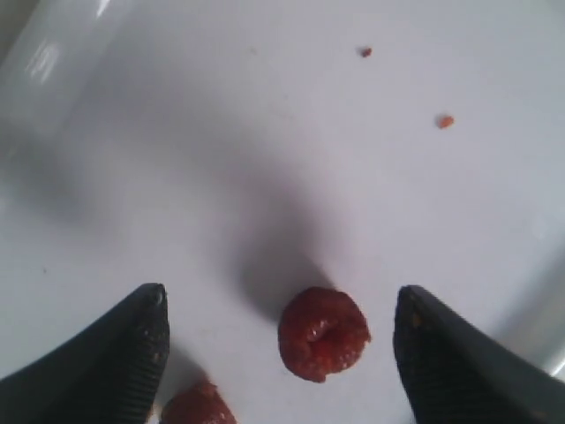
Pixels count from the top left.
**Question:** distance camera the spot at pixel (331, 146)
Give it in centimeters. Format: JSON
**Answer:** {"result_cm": 13.9}

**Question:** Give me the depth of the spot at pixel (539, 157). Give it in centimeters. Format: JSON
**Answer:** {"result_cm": 14.0}

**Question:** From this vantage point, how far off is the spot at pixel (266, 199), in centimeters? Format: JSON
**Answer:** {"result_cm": 14.2}

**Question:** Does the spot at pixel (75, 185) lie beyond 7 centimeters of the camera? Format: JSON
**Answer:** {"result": true}

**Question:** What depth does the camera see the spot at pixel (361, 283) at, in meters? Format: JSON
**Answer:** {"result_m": 0.146}

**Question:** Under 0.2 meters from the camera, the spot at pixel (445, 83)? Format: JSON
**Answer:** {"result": true}

